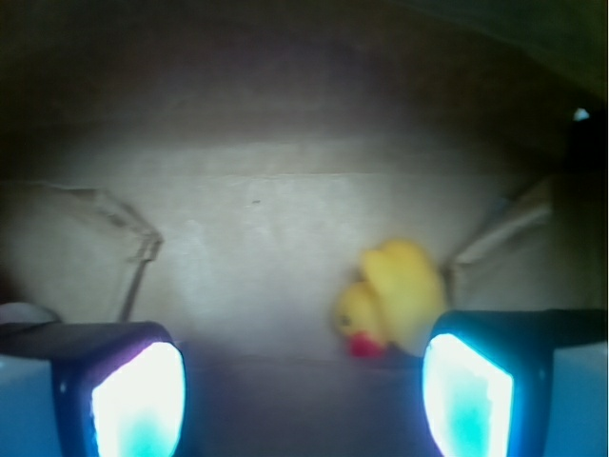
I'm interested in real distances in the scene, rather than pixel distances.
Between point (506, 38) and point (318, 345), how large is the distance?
0.307ft

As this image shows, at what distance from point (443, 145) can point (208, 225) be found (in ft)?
0.276

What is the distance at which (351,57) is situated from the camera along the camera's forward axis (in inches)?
3.65

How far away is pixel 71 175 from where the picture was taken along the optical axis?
107 mm

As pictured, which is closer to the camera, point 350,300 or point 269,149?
point 350,300

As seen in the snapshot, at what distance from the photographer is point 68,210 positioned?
105 mm

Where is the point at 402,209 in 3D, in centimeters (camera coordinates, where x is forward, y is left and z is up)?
(10.5, -3.8, 0.8)

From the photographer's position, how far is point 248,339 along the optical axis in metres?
0.100

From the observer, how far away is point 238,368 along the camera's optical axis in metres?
0.099

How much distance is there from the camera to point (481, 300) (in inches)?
3.82

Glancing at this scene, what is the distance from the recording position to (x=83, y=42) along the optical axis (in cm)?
8.3

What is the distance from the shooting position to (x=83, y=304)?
0.100 metres

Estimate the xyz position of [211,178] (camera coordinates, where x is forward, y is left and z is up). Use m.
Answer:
(0.108, 0.027, 0.019)

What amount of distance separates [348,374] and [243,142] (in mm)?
83

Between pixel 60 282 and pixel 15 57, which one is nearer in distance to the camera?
pixel 15 57

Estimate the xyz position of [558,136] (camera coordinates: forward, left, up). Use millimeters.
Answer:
(96, -89, 32)

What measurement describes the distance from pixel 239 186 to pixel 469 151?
0.079 m

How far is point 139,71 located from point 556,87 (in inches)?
5.13

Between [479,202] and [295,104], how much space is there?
2.74 inches

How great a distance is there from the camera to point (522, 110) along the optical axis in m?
0.096
